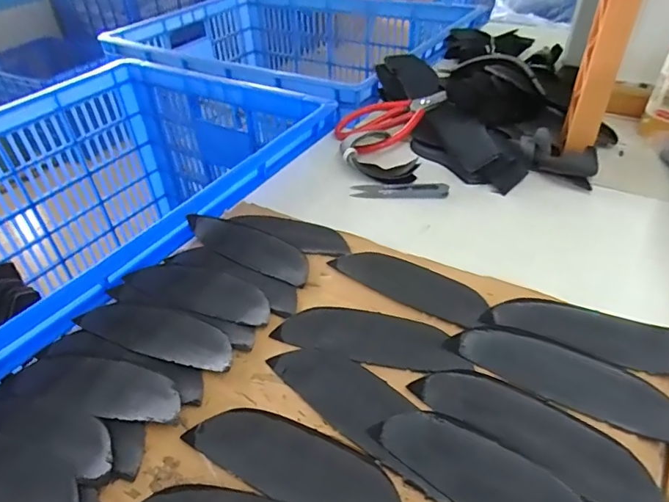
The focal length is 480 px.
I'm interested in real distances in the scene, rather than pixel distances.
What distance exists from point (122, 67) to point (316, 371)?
752mm

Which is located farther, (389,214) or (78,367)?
(389,214)

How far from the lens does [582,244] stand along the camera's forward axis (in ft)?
1.51

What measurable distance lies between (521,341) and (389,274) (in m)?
0.12

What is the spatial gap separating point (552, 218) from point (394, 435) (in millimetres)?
295

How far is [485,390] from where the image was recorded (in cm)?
32.8

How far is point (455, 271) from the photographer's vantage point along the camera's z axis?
0.42m

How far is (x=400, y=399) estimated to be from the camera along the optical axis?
32.6cm

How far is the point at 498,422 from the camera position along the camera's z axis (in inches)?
12.22

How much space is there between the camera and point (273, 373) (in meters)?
0.35

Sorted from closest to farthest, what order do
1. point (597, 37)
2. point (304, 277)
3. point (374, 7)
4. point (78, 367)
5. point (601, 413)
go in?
point (601, 413)
point (78, 367)
point (304, 277)
point (597, 37)
point (374, 7)

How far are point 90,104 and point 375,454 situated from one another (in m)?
0.79

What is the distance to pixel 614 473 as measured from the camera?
0.28 metres

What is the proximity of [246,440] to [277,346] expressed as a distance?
80mm

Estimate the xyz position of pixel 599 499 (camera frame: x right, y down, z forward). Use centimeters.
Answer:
(14.4, 13.6, 27.4)

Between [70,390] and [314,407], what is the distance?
0.581ft

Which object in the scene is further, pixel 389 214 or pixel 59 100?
pixel 59 100

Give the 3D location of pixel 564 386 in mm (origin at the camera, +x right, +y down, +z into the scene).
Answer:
(152, 90, 332)

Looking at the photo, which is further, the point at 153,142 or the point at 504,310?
the point at 153,142

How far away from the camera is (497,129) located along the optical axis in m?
0.58

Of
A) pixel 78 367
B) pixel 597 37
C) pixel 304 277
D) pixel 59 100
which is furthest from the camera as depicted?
pixel 59 100

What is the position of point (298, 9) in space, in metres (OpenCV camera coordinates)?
(-0.093, -0.619, 1.230)

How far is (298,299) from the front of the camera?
401 mm
